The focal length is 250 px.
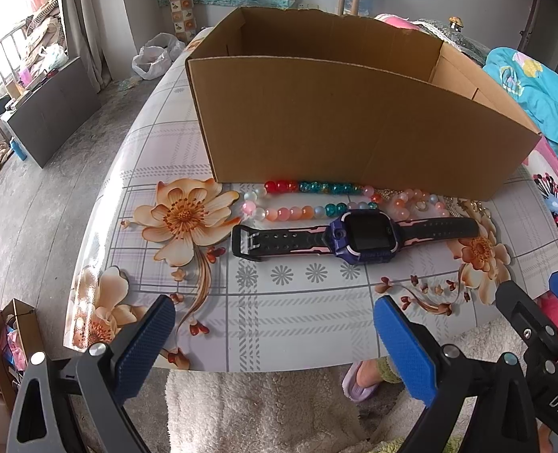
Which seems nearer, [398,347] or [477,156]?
[398,347]

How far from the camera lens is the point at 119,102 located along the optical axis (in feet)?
3.605

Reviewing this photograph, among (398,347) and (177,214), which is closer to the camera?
(398,347)

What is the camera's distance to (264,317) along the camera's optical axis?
0.149 m

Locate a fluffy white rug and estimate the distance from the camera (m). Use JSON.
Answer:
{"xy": [263, 422], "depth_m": 0.134}

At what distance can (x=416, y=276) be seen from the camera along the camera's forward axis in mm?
165

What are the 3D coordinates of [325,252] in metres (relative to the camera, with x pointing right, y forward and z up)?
(0.033, 0.171, -0.018)

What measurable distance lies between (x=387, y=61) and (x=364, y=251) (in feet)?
0.952

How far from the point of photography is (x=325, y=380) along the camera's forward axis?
0.552 ft

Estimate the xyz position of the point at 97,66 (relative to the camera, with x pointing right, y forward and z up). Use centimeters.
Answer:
(-122.6, 105.9, 111.0)

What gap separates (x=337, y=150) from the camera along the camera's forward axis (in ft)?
0.547

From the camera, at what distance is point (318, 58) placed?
277 mm

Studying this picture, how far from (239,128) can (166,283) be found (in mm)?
117

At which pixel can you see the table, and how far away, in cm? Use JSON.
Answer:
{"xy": [291, 310], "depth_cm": 15.2}

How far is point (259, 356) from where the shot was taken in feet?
0.447

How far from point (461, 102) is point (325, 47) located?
22.5 centimetres

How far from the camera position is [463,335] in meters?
0.139

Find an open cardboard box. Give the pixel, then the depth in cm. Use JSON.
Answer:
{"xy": [351, 134], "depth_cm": 15.2}

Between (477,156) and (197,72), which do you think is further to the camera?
(477,156)

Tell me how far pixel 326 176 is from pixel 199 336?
0.495ft
